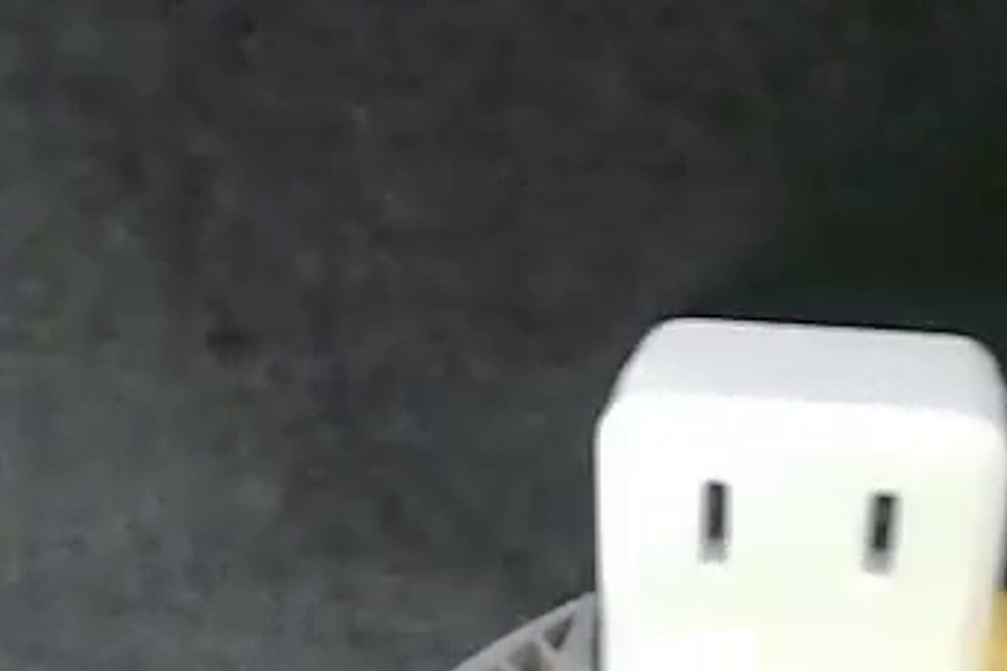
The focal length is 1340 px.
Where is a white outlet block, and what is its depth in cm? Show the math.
Pixel: (799, 540)
Edges: (603, 628), (985, 650)
Size in the image = √((985 - 603)² + (650 - 628)²) = 383 px
Actual size ≈ 3.0 cm
Distance from the camera = focal length · actual size / size in the image = 1340 · 3.0 / 383 = 10.5 cm
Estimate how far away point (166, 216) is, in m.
0.124
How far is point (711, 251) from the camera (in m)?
0.115
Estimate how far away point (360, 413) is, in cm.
12.7
